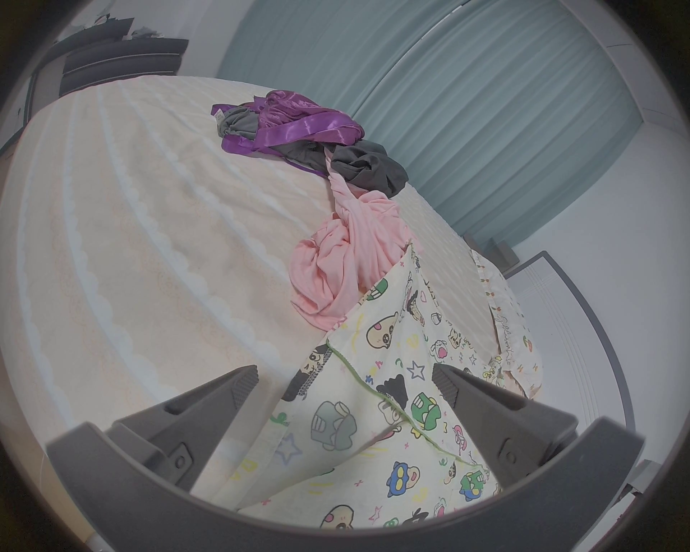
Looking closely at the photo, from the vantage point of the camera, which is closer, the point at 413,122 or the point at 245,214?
the point at 245,214

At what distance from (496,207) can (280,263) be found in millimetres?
1661

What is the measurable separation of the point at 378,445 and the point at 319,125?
48.0 cm

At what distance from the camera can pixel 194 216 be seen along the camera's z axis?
0.160 meters

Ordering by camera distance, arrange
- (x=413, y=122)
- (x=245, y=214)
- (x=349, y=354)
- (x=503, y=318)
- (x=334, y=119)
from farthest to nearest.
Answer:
(x=413, y=122) → (x=503, y=318) → (x=334, y=119) → (x=245, y=214) → (x=349, y=354)

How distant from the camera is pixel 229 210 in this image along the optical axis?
190 mm

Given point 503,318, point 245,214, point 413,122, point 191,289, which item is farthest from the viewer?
point 413,122

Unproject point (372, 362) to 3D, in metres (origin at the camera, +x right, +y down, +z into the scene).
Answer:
(0.030, 0.091, 0.183)

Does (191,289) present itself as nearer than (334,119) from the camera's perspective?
Yes

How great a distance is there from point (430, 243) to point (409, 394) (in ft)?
1.630

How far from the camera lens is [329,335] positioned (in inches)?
7.16

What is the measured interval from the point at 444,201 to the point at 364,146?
1.218 m

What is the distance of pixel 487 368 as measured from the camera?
32.8cm

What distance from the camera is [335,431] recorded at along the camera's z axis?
133mm

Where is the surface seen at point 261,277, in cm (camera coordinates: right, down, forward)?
(-8.1, 0.2, 17.6)

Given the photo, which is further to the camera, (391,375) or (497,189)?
(497,189)

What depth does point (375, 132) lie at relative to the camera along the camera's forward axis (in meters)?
1.146

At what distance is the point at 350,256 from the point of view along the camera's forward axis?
0.199 metres

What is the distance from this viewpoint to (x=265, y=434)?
103 mm

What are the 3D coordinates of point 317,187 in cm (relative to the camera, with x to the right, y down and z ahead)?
(-5.1, -17.1, 33.6)

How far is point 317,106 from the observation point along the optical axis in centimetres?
28.0

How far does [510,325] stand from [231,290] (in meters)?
0.811

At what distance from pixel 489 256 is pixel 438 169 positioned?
81.1 cm
